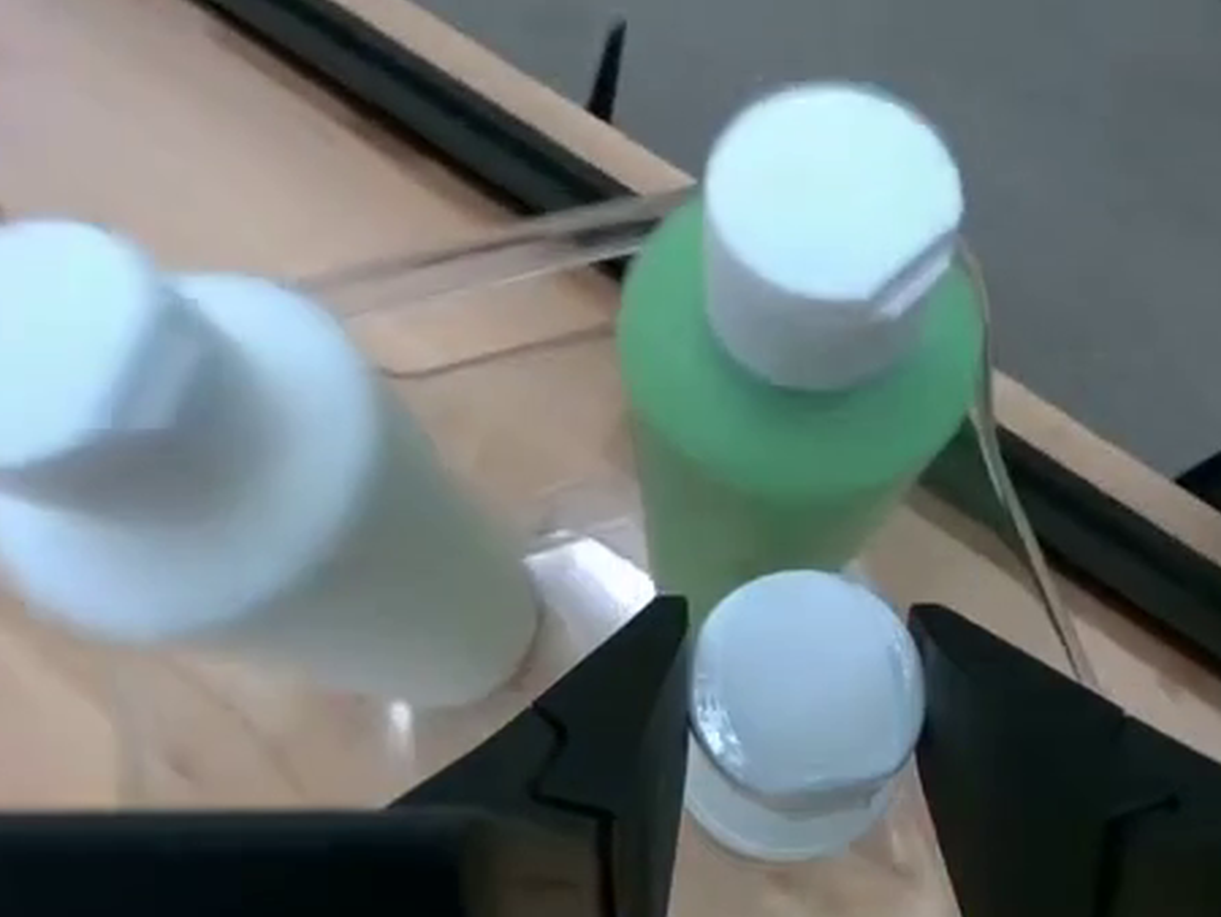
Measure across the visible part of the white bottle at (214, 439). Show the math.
Physical span ~ 4.8 cm
Endpoints: (150, 645), (264, 280)
Apparent span = sqrt((264 - 150)**2 + (645 - 280)**2) = 382 px
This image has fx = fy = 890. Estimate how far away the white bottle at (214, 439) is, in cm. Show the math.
Distance from the camera = focal length * physical span / apparent span = 890 * 4.8 / 382 = 11.2 cm
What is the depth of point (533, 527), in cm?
25.1
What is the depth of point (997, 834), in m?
0.08
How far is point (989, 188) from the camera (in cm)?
133.6
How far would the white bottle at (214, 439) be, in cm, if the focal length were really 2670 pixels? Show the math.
Distance from the camera = focal length * physical span / apparent span = 2670 * 4.8 / 382 = 33.5 cm
